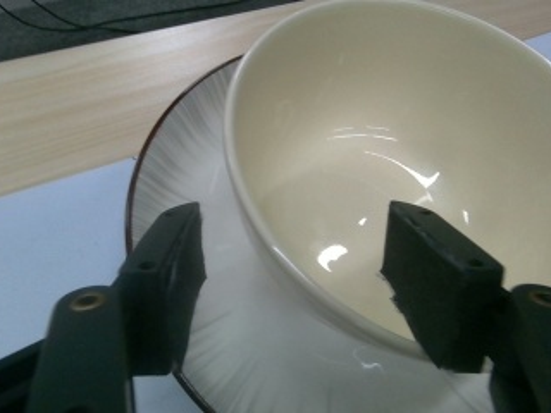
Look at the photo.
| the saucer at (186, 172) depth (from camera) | 0.151 m |
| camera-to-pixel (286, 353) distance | 0.136 m |
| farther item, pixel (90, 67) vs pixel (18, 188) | pixel (90, 67) |
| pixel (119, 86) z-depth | 0.211 m |
